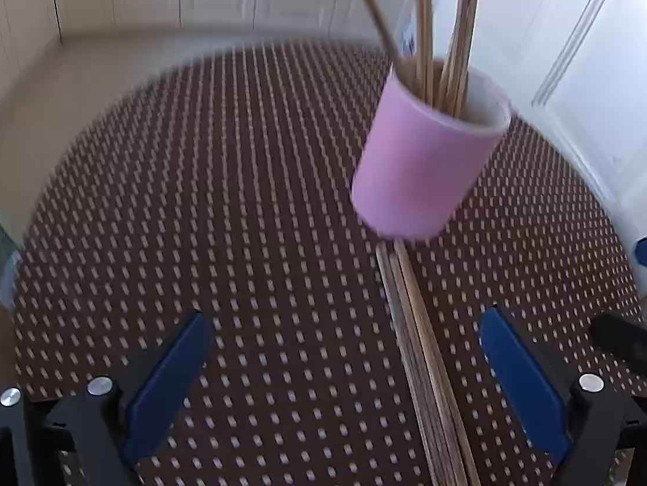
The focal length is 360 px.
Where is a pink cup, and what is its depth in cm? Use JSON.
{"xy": [423, 159], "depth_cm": 20.1}
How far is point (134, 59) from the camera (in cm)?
142.0
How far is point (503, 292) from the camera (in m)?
0.253
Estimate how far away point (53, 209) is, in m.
0.207
